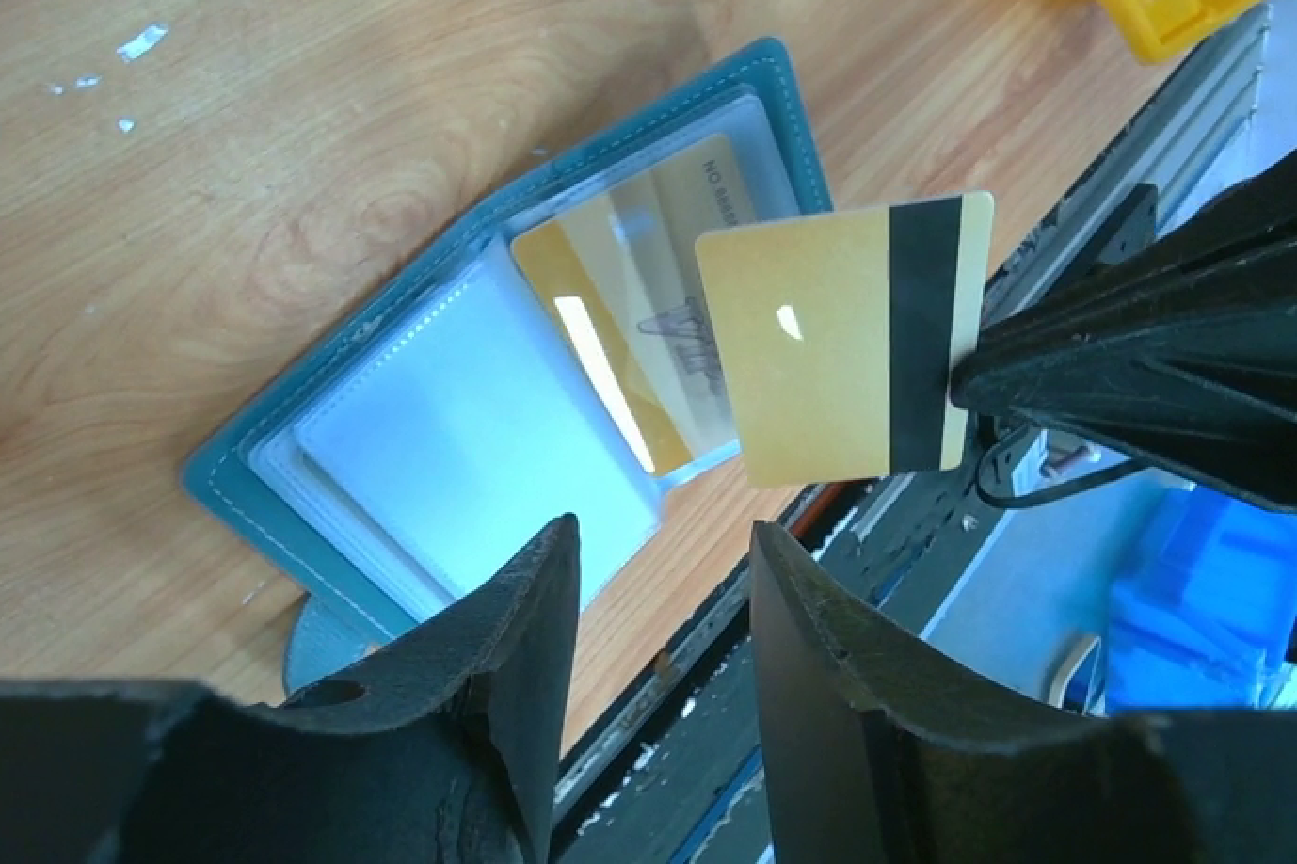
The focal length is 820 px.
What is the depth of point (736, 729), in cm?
32.3
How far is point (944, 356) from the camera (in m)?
0.174
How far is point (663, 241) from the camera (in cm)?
18.8
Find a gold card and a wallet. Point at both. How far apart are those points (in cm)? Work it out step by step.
Gold card: pixel (605, 260), depth ≈ 18.7 cm
Wallet: pixel (509, 401), depth ≈ 18.4 cm
Difference across the image ≈ 3.9 cm
Depth difference = 18.7 − 18.4 = 0.3 cm
Straight-line distance = √(difference across the image² + depth difference²) = √(3.9² + 0.3²) = 3.9 cm
